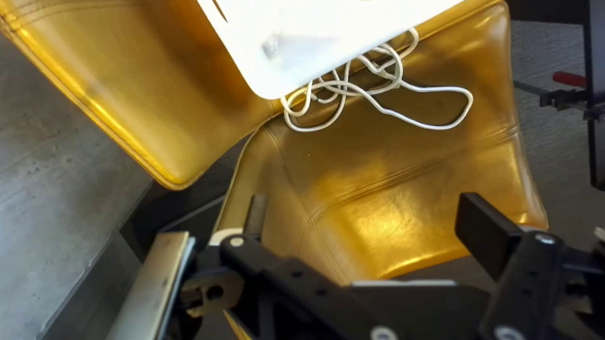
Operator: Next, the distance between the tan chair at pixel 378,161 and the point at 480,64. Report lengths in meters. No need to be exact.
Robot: 0.22 m
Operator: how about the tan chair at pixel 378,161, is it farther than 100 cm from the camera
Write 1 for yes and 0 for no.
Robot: 0
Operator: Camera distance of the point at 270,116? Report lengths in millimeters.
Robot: 522 mm
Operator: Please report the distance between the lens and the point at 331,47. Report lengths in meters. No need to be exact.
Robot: 0.50 m
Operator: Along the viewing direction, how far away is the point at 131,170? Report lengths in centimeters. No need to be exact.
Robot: 61 cm
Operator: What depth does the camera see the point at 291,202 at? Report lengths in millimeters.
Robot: 591 mm
